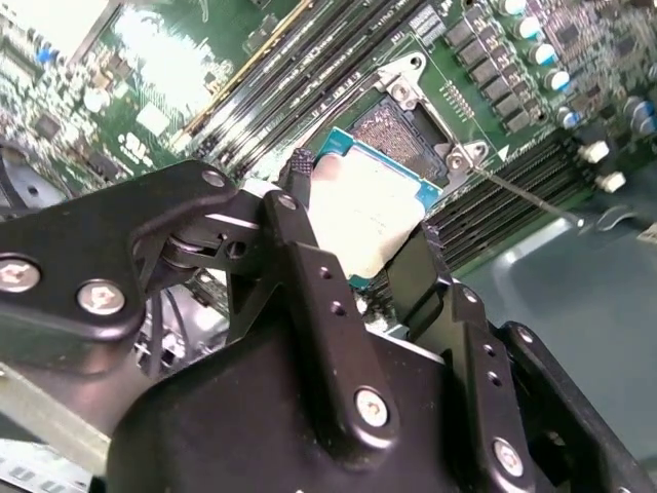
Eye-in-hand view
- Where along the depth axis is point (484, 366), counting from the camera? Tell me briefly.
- Looks like 8.7cm.
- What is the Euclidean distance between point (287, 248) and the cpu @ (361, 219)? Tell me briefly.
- Roughly 5.8cm in a straight line.
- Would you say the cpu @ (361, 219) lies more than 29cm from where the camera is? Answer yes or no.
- No
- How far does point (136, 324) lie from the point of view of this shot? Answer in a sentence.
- The depth is 6.2cm.
